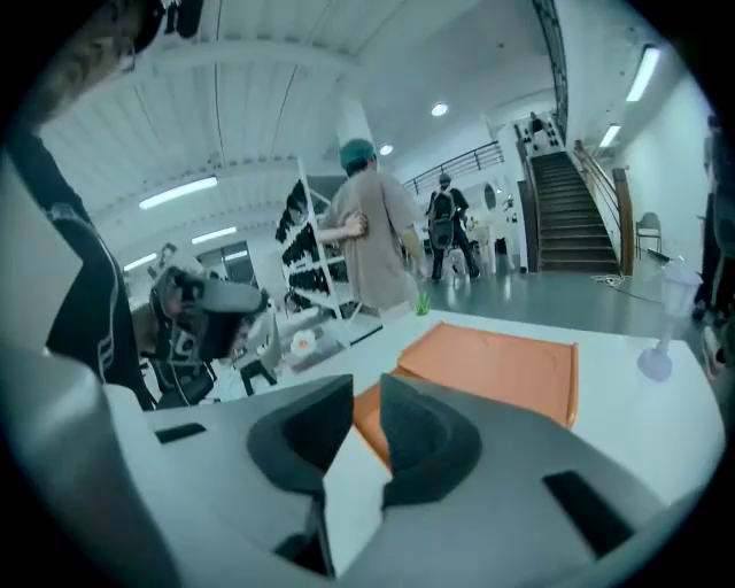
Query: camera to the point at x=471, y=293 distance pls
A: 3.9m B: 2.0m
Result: B
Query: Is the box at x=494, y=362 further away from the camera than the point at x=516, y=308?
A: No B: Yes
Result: A
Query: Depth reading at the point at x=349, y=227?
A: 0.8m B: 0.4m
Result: A
